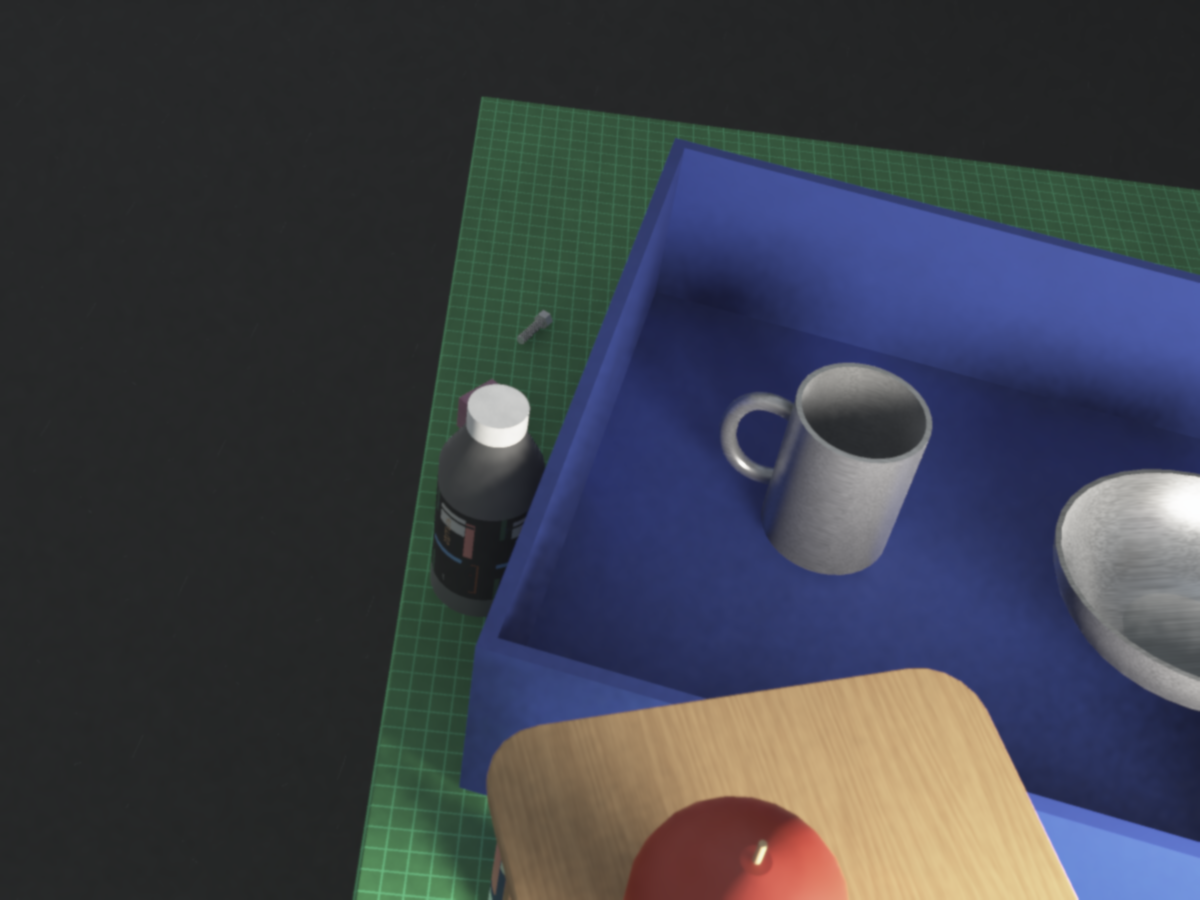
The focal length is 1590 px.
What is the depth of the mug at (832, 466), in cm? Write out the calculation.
True size ≈ 10.7 cm
Opposite edges: (763, 502), (930, 416)
Size in pixels = √((930 - 763)² + (502 - 416)²) = 188 px
Depth = focal length × true size / size in pixels = 1590 × 10.7 / 188 = 90.5 cm
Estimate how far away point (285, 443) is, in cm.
202.4
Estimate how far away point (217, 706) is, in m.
1.753
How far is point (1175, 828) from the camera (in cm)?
81.7
